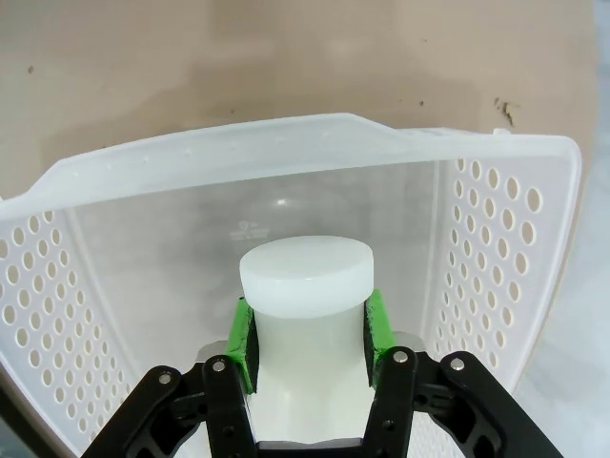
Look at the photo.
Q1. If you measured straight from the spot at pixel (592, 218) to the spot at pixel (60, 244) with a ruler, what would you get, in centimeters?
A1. 32.0 cm.

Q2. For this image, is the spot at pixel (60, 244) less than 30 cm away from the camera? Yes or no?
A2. Yes.

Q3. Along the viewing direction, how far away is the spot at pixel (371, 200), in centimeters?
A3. 16.1 cm.

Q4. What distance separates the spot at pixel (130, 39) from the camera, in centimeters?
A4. 11.8 cm.

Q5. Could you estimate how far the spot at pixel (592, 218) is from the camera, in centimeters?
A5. 17.8 cm.

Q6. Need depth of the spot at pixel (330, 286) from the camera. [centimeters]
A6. 12.4 cm.

